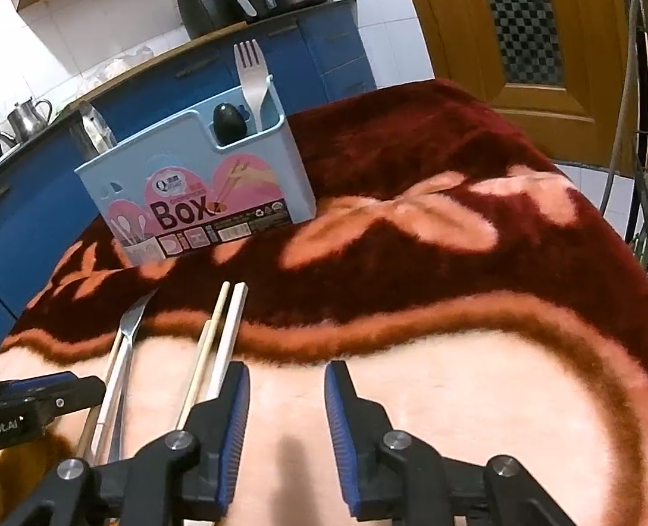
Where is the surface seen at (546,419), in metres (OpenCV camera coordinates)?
(0.087, 0.057, 0.112)

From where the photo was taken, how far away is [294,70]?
113.3 centimetres

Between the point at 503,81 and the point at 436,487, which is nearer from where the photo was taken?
the point at 436,487

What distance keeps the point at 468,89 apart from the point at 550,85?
1.179ft

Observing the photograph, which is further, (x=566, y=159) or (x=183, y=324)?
(x=566, y=159)

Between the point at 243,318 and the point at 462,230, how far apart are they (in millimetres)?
141

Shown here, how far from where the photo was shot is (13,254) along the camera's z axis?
22.58 inches

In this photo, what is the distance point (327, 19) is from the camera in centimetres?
120.9

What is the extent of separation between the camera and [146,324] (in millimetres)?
234

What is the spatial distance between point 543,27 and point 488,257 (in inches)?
53.66

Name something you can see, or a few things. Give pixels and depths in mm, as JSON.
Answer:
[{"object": "cream plastic fork", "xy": [252, 87], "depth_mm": 271}, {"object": "paired pale chopsticks", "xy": [213, 332], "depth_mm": 200}]

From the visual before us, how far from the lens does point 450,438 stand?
4.75 inches

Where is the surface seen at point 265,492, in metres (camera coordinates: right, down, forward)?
(-0.021, 0.092, 0.124)

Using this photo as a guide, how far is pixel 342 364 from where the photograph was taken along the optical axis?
0.12m

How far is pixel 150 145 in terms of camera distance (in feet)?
0.81

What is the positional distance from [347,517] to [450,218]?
178 millimetres

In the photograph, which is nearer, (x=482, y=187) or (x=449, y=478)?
(x=449, y=478)

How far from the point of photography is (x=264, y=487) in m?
0.13
